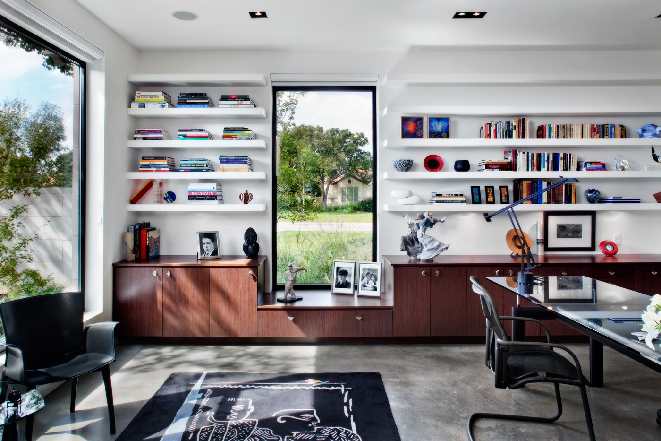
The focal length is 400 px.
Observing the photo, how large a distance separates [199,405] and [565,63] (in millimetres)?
4555

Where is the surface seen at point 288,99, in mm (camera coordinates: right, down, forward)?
(-443, -1281, 4211)

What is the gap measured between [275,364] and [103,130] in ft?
8.08

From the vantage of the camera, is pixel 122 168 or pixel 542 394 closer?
pixel 542 394

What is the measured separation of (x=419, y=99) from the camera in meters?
4.12

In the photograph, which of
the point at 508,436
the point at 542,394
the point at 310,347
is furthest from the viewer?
the point at 310,347

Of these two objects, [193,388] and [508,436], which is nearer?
[508,436]

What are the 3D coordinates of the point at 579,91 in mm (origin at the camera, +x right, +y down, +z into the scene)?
(2560, -1327, 4090)

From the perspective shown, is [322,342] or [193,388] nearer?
[193,388]

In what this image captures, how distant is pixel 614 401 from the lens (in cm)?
270

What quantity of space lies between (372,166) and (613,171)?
2.38m

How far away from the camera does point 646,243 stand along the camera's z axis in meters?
4.13

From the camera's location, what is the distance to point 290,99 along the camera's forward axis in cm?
421

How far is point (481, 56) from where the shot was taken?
4066 millimetres

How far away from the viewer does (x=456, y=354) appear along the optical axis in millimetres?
3492

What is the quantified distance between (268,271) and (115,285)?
1.41m

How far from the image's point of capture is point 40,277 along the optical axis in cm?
287

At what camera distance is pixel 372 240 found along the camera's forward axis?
13.9ft

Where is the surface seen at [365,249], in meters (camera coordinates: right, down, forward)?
(0.38, 0.31, 4.24)

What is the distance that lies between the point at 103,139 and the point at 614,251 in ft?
16.2

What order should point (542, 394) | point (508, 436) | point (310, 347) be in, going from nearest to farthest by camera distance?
point (508, 436)
point (542, 394)
point (310, 347)

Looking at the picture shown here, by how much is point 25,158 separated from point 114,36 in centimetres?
157

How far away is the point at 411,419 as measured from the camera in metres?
2.46
